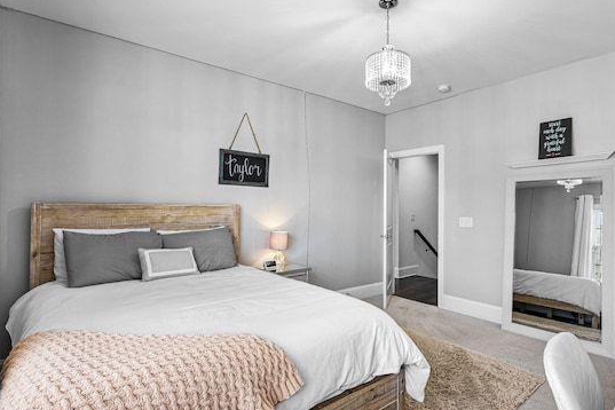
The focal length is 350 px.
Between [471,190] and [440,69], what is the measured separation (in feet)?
4.89

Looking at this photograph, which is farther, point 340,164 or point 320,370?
point 340,164

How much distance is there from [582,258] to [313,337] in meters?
3.02

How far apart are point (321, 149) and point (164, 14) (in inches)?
91.5

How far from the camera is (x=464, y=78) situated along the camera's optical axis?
3.69 meters

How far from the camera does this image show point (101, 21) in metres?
2.79

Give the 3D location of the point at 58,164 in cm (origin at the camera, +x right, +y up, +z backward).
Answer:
(-194, 32, -283)

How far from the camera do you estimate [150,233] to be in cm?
293

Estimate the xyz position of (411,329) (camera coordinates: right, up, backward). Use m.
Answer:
(1.08, -1.27, -3.58)

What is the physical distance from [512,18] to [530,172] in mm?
1665

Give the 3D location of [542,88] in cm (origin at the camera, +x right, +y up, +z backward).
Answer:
(243, 120, -346)

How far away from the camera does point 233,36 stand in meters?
2.97

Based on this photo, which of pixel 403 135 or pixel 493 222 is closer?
pixel 493 222

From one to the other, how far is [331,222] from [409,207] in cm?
231

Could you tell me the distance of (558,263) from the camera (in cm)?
338

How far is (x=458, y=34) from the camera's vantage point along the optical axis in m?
2.79

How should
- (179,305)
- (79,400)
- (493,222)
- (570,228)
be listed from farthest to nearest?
(493,222), (570,228), (179,305), (79,400)

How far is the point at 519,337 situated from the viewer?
3393mm

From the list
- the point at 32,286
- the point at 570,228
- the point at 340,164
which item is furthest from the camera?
the point at 340,164

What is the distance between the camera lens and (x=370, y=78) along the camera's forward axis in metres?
2.44

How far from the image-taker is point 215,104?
3.62 metres

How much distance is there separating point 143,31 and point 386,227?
3119 mm

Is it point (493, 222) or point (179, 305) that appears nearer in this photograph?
point (179, 305)
